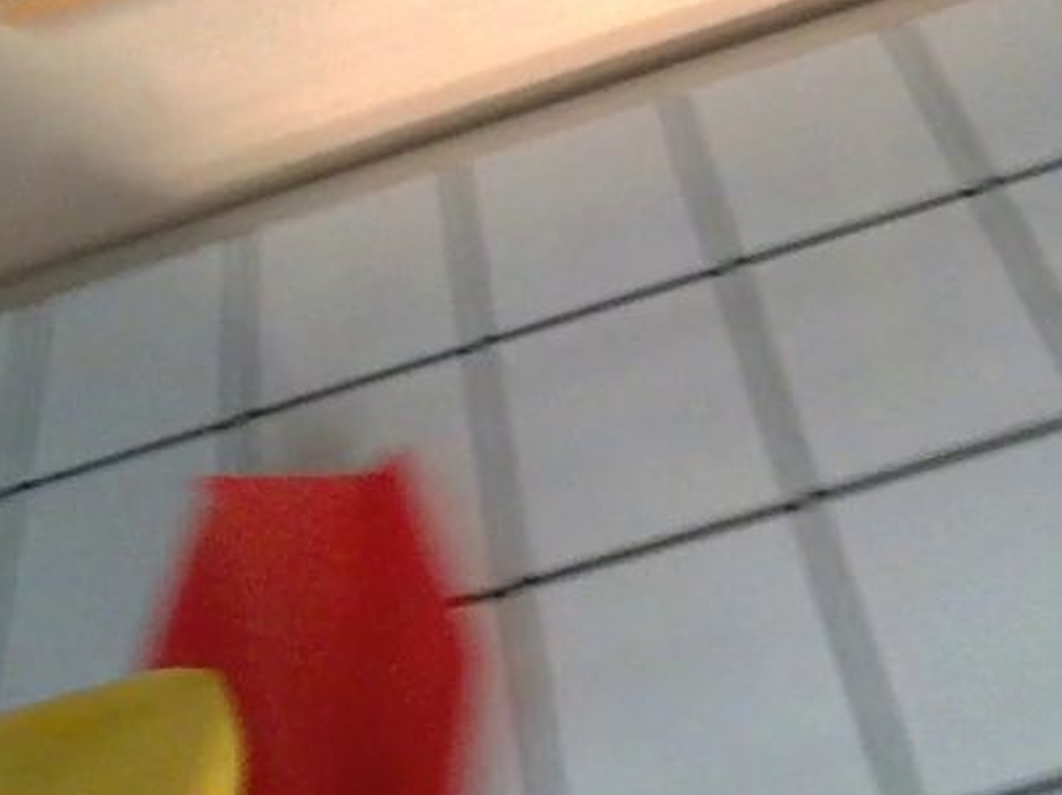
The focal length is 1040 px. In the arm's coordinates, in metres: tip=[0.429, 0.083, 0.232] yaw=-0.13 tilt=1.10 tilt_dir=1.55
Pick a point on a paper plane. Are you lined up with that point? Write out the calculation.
Paper plane: at (328, 719)
Where the gripper would land if it went straight down: below the picture
Error right in the picture: about -0.156 m
Error up in the picture: about 0.065 m
Picture right, in the arm's axes = (cos(yaw), sin(yaw)) = (cos(-0.13), sin(-0.13)) = (0.992, -0.130)
Picture up, in the arm's axes = (-sin(yaw), cos(yaw)) = (0.130, 0.992)
Move = error right * picture right + error up * picture up = -0.156 * (0.992, -0.130) + 0.065 * (0.130, 0.992) = (-0.146, 0.085) m
Goal = tip + move = (0.429, 0.083) + (-0.146, 0.085) = (0.283, 0.168) m
Length of the move = sqrt((-0.146)^2 + 0.085^2) = 0.169 m
Lined up (within 0.02 m)? 0.169 >= 0.02, so no
